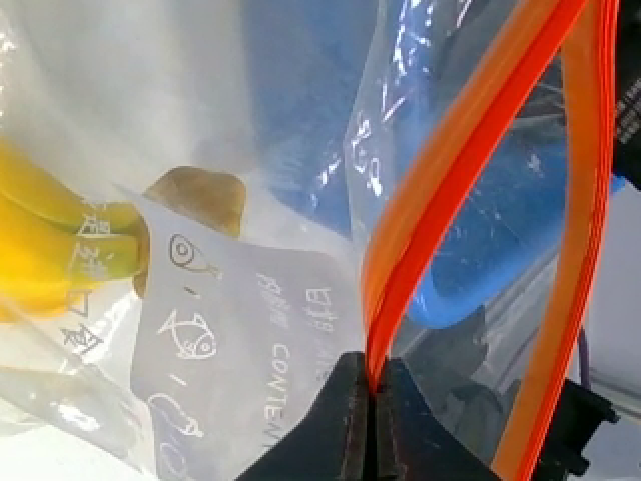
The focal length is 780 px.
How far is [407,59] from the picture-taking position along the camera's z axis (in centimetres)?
33.4

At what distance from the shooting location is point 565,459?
0.493m

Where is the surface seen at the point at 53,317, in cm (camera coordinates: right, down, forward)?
(-10.1, 2.9, 30.5)

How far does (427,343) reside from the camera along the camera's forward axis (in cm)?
56.8

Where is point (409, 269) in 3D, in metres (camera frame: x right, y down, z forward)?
(0.015, 0.005, 0.131)

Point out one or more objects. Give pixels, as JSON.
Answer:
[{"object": "zipper", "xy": [495, 85]}]

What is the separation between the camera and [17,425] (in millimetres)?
351

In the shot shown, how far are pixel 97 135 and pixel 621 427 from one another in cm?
37.8

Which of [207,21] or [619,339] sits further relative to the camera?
[619,339]

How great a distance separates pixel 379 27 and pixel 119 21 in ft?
0.367

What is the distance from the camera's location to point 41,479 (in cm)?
37.5

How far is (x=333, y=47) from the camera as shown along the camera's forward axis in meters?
0.352

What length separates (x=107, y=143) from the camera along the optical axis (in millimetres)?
358

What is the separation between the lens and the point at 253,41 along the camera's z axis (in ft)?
1.197

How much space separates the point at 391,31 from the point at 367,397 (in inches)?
9.60

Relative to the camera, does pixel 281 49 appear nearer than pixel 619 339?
Yes

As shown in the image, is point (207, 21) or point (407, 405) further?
point (207, 21)

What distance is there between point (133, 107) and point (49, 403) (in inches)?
5.29
